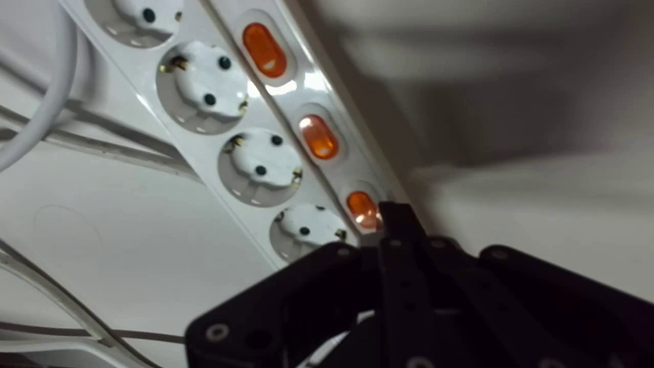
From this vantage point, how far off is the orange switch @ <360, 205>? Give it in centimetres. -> 17.4 cm
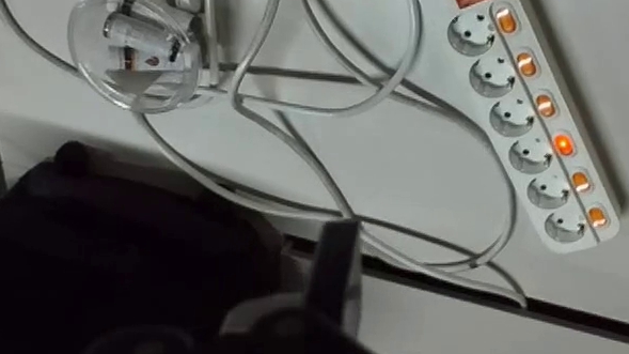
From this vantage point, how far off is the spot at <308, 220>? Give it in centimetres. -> 85.0 cm
